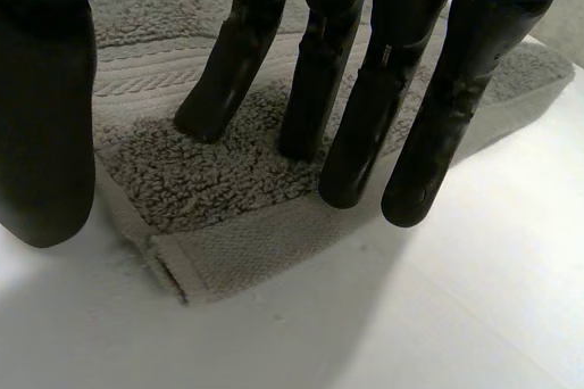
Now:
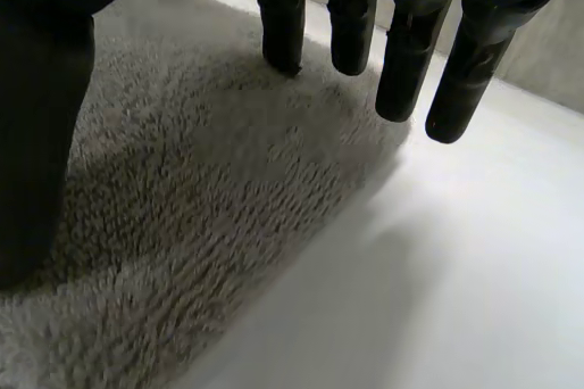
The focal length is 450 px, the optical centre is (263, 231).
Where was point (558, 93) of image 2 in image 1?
out of view
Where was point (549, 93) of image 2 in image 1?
out of view
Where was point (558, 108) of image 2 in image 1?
out of view
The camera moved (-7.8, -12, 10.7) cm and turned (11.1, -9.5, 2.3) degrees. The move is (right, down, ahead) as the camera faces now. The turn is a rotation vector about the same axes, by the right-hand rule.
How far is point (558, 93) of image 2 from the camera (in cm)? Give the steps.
Match in image 1: out of view, so can't triangulate
Depth by eye ≈ 50.7 cm
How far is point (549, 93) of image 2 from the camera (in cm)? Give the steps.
Match in image 1: out of view, so can't triangulate
Depth by eye ≈ 51.2 cm
